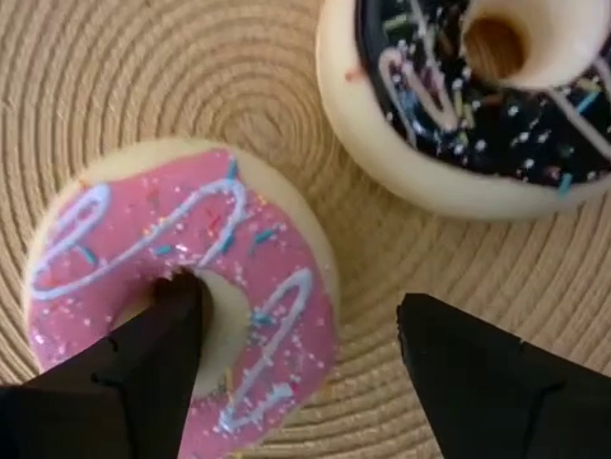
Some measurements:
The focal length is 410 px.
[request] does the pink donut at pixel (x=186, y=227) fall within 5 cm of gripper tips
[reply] Yep
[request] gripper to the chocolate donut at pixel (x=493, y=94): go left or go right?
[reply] Right, judging by the image.
